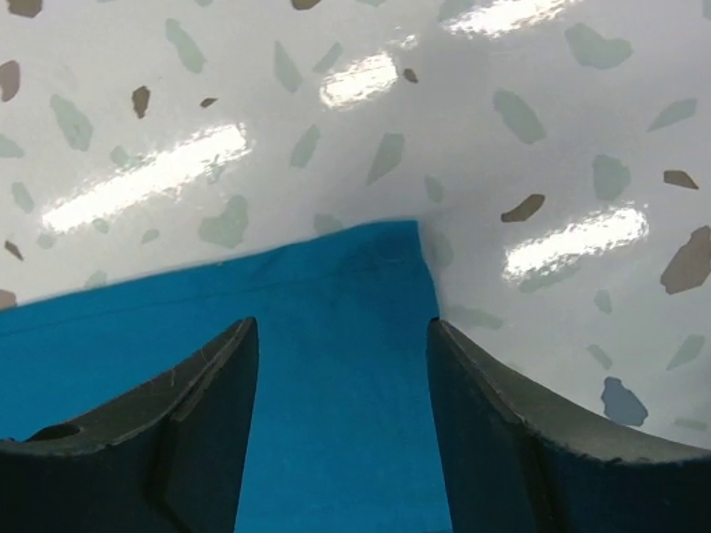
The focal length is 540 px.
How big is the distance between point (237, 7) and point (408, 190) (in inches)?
3.01

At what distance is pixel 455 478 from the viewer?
0.367 feet

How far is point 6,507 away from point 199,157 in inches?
5.85

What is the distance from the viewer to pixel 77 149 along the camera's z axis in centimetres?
18.5

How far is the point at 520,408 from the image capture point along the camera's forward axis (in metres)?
0.087

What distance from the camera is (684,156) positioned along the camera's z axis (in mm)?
159

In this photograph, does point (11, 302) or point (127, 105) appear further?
point (11, 302)

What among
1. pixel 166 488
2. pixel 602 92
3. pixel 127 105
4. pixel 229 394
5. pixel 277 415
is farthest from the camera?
pixel 277 415

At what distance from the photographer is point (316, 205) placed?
18.0 cm

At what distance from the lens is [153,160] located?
18.3 cm

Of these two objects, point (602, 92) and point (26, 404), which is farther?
point (26, 404)

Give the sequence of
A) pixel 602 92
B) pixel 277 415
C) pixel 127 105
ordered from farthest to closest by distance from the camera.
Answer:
pixel 277 415 → pixel 127 105 → pixel 602 92

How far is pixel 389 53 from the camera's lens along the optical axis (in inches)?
6.36

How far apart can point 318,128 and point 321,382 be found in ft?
0.300

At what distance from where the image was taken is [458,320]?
0.610 feet

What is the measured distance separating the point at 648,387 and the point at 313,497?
13.2cm

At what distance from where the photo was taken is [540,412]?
3.33 inches

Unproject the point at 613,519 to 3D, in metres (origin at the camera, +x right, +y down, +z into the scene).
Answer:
(0.025, 0.024, 0.052)

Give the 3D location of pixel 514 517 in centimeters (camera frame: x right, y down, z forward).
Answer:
(2.2, 3.4, 7.3)

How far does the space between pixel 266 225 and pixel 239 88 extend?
45 millimetres

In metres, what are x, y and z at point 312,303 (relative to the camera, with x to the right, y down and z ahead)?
(-0.015, 0.013, 0.192)

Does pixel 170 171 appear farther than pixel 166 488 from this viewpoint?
Yes

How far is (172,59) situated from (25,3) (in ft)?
0.172
